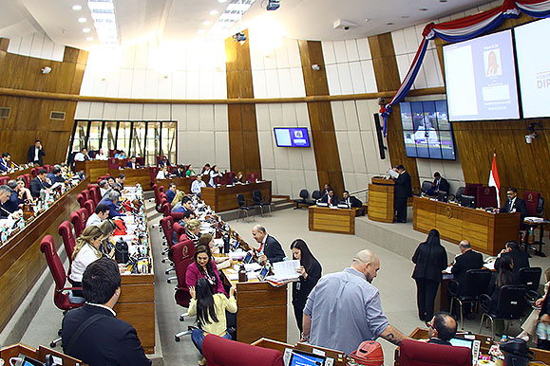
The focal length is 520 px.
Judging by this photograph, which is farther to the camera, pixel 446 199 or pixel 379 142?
pixel 379 142

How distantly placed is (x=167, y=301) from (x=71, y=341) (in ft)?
16.2

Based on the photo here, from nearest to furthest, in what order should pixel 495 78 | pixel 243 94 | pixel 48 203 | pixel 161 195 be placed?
pixel 48 203, pixel 495 78, pixel 161 195, pixel 243 94

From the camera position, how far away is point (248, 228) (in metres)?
14.9

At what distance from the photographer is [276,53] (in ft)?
63.7

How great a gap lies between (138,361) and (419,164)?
14.2 metres

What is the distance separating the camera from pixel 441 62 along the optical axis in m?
14.0

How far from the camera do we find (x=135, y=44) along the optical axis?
19162 mm

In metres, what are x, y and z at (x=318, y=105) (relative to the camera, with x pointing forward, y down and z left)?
(18.82, -2.78, -1.55)

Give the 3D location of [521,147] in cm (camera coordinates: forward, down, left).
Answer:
(1226, -81, -559)

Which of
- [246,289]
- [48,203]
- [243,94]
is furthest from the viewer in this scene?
[243,94]

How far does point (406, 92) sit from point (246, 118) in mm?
6902

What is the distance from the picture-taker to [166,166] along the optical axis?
1897 cm

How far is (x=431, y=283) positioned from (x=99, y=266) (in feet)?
18.5

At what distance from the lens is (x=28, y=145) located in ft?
55.4

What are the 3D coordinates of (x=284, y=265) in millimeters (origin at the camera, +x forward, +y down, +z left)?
(5894, 928, -101)

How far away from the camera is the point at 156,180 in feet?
56.2

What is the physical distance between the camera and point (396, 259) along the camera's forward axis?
11.6 m

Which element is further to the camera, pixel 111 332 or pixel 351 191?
pixel 351 191

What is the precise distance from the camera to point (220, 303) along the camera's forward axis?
5.32 m

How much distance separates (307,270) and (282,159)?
14128 mm

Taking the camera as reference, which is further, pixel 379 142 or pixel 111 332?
pixel 379 142

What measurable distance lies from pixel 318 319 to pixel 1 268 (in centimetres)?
308
